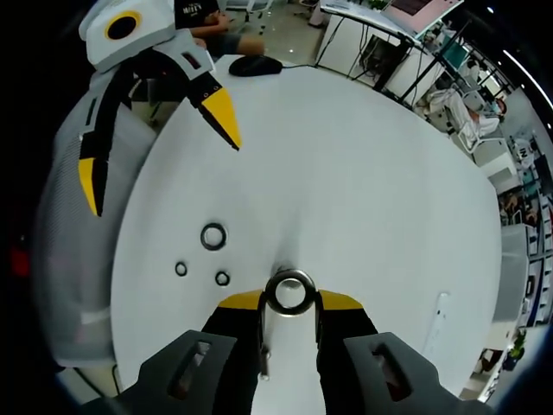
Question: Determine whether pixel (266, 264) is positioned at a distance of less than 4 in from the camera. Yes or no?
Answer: no

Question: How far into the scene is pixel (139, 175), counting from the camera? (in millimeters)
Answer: Roughly 217 mm from the viewpoint.

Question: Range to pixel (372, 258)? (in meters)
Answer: Roughly 0.233 m.

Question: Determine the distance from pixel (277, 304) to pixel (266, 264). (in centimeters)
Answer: It comes to 9.3 cm.

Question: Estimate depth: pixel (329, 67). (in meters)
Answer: Pixel (329, 67) sits about 1.155 m away.

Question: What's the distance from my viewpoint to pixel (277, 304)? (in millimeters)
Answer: It's roughly 122 mm from the lens.

